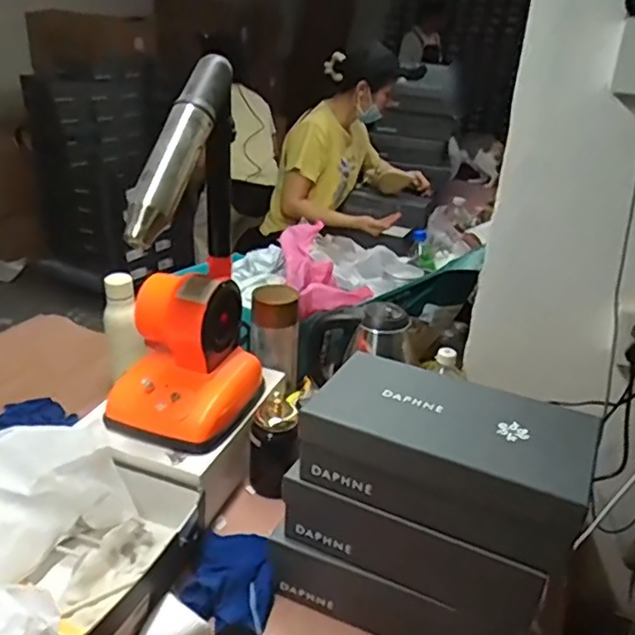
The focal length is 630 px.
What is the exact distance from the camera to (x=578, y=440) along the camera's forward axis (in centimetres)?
65.1

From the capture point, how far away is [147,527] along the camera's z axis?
900 mm

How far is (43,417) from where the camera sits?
105.6cm

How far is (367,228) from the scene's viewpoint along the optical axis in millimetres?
1880

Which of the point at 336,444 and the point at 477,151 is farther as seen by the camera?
the point at 477,151

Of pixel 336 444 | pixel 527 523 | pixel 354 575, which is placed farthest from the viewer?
pixel 354 575

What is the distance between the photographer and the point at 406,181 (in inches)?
79.56

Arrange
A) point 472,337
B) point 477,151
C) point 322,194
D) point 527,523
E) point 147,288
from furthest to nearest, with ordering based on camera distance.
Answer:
point 477,151
point 322,194
point 472,337
point 147,288
point 527,523

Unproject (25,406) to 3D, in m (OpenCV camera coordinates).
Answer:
(-0.509, 0.155, 1.093)

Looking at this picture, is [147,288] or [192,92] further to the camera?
[147,288]

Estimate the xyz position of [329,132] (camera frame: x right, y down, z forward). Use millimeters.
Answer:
(35, -543, 1836)

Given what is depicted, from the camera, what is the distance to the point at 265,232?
1.98 metres

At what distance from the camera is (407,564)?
724 mm

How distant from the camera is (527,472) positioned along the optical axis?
0.63 m

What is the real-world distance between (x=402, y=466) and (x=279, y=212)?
1.38 metres

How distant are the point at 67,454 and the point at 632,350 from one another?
0.82m

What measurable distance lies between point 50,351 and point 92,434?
51.0cm

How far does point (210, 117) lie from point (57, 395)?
0.73 meters

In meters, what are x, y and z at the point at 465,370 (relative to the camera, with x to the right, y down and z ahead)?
(0.257, 0.092, 1.088)

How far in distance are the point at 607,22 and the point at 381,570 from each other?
719 millimetres

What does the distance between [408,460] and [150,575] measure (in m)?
0.37

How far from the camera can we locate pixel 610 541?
1.05 meters

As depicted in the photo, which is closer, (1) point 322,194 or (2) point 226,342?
(2) point 226,342
